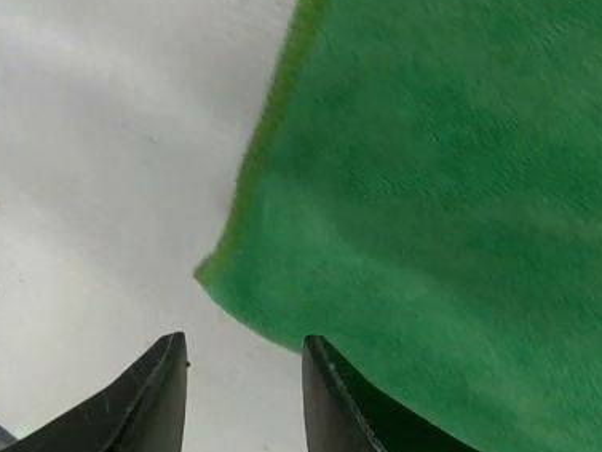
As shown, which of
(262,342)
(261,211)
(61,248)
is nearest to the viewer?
(261,211)

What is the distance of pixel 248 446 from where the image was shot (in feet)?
0.86

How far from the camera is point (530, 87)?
15.4 cm

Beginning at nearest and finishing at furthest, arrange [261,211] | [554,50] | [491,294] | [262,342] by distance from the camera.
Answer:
1. [554,50]
2. [491,294]
3. [261,211]
4. [262,342]

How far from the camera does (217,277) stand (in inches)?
8.66

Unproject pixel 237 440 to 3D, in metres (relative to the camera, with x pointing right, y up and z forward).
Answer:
(-0.028, -0.093, 0.265)

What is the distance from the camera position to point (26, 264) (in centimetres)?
27.5

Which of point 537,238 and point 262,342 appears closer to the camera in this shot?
point 537,238

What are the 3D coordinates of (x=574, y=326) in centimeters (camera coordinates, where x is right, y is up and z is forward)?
(7.3, -2.7, 17.3)

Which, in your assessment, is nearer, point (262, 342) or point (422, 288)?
point (422, 288)

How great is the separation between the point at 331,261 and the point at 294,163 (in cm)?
3.3

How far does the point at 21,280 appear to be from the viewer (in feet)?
0.93

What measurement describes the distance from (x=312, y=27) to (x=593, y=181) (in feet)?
0.26

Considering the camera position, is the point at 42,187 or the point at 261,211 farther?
the point at 42,187

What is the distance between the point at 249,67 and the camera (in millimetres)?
184

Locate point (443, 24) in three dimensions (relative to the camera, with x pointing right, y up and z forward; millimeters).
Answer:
(33, 48, 156)

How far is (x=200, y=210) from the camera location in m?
0.22

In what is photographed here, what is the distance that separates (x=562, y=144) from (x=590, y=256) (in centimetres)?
3.0

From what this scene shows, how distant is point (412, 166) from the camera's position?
6.83 inches

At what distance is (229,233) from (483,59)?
9.7 cm

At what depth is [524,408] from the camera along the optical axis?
191mm

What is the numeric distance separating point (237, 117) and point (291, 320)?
7.0cm

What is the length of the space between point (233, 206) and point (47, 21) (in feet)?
0.29
